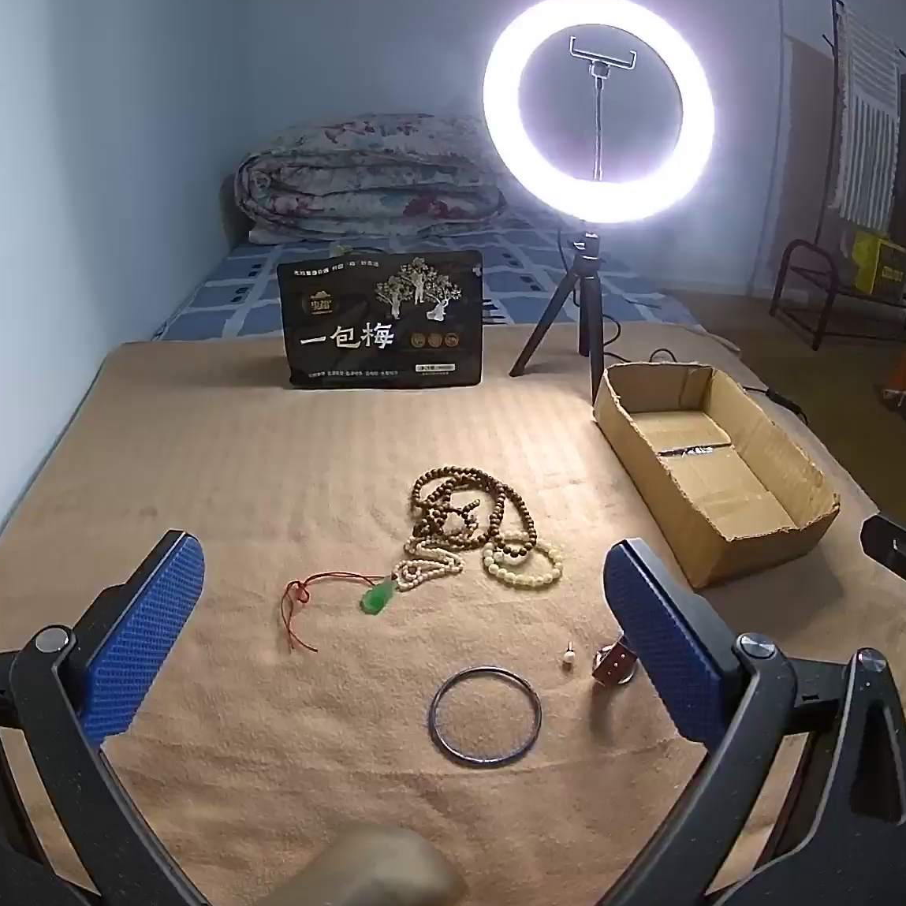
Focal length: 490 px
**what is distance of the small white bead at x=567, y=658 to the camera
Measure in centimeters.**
28.7 centimeters from the camera.

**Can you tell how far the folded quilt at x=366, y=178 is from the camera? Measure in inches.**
Depth: 45.2 inches.

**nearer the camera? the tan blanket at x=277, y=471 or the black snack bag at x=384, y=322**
Pretty sure it's the tan blanket.

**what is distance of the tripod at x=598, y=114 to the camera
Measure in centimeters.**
It's 42.2 centimeters away.

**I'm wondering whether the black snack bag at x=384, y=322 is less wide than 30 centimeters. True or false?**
True

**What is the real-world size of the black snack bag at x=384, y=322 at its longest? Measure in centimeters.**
23.7 centimeters or so.

